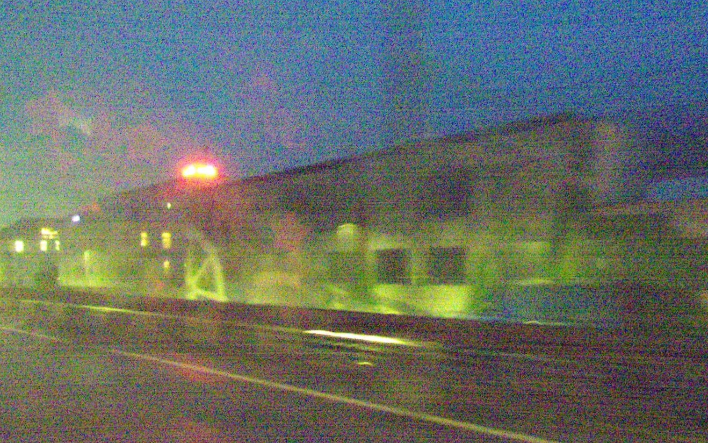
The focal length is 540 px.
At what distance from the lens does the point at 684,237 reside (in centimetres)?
2826

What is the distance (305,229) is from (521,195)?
63.8ft

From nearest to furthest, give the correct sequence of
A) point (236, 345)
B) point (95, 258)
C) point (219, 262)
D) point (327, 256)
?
1. point (236, 345)
2. point (327, 256)
3. point (219, 262)
4. point (95, 258)

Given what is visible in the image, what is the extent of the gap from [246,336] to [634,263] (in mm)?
20891

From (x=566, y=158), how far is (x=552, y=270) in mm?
6361

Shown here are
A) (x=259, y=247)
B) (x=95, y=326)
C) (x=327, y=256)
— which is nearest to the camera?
(x=95, y=326)

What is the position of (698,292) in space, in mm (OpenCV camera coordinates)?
(17076, 3492, 27711)

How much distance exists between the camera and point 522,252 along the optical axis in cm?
3382

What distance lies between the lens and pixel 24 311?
15759 mm

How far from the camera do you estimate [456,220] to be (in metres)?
36.7

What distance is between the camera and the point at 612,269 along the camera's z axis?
30.4 metres

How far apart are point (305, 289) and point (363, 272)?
680 centimetres

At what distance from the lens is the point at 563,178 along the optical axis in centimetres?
3224

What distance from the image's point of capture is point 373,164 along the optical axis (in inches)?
1644

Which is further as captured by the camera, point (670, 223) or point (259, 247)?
point (259, 247)

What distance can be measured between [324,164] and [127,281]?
1450 inches

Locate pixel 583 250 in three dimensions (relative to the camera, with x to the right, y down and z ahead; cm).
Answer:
(1297, 162, 3140)

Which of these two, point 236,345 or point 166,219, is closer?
point 236,345

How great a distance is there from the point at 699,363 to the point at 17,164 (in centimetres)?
553

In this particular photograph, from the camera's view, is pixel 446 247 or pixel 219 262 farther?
pixel 219 262

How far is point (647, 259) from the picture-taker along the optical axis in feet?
96.1

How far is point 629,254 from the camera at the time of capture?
2989 cm

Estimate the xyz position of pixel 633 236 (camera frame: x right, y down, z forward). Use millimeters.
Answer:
(14889, 808, 29750)
